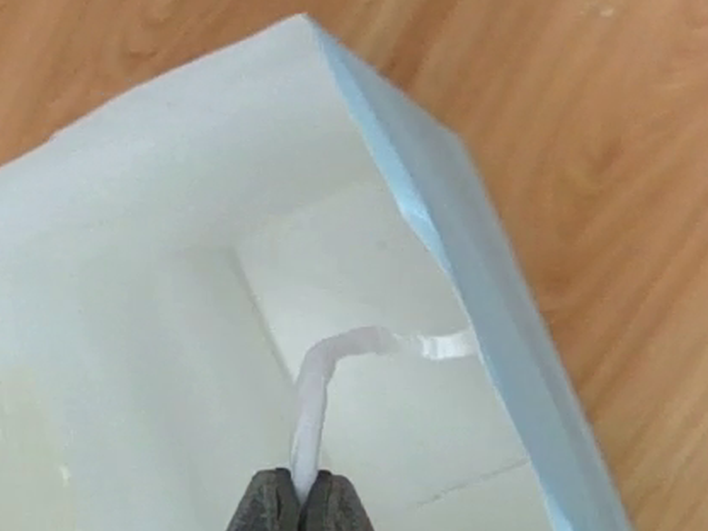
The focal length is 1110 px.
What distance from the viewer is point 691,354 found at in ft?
1.502

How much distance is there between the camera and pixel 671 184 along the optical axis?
0.457 metres

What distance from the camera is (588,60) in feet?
1.514

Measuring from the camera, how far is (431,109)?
473mm

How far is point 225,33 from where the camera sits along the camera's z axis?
19.36 inches

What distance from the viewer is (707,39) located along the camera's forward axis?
453 millimetres

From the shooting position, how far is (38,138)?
50.9cm

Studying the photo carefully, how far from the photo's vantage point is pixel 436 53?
1.552ft

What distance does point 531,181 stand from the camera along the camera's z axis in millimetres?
468
